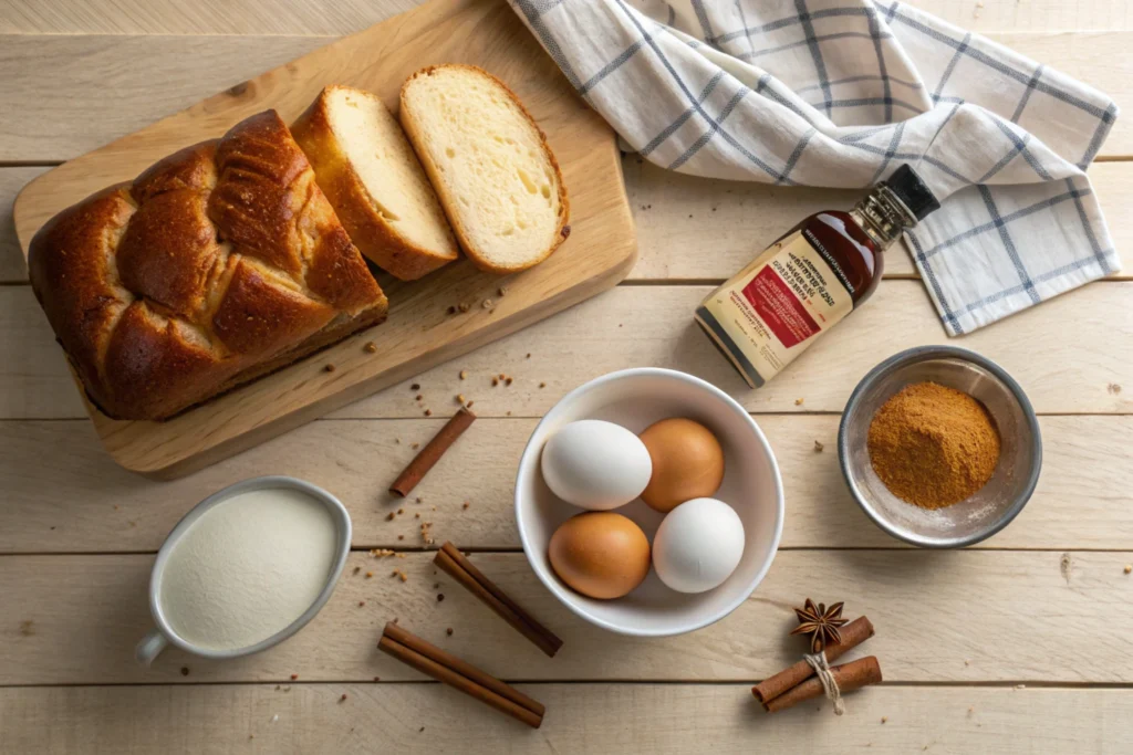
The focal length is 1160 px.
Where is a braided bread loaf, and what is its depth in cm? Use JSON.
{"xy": [201, 273], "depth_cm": 57.0}
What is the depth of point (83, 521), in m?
0.64
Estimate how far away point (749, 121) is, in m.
0.64
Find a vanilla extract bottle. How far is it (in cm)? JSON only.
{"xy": [811, 279], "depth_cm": 62.4}
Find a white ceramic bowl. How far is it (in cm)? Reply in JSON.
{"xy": [736, 490], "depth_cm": 61.3}
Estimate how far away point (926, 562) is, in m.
0.65
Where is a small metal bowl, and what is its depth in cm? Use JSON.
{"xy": [984, 501], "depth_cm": 64.0}
